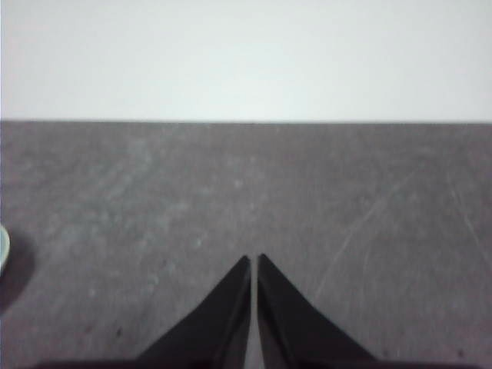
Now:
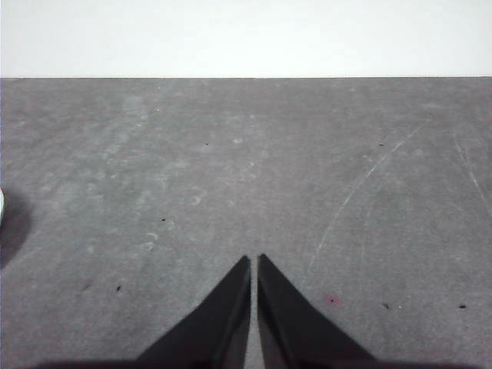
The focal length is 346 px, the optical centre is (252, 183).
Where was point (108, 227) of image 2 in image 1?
[110, 270]
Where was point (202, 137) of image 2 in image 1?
[204, 179]
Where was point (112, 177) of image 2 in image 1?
[115, 220]
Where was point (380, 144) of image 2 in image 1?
[377, 188]
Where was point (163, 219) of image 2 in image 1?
[164, 262]
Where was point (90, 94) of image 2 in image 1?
[97, 137]
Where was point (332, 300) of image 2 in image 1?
hidden
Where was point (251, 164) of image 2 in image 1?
[252, 206]
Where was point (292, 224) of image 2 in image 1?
[291, 267]
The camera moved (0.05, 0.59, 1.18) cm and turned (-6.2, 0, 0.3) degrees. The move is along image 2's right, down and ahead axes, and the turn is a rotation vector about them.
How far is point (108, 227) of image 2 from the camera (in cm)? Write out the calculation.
In image 1: (110, 270)
Lens distortion: small
Corrected for the turn = (110, 270) rotated by (6.2, 0, -0.3) degrees = (113, 232)
Disparity in x = 113 − 108 = 5 px, too small to triangulate
Depth by eye ≈ 31.8 cm
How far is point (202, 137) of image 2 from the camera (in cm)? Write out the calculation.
In image 1: (204, 179)
Lens distortion: small
Corrected for the turn = (204, 179) rotated by (6.2, 0, -0.3) degrees = (204, 142)
Disparity in y = 142 − 137 = 5 px, too small to triangulate
Depth by eye ≈ 47.9 cm
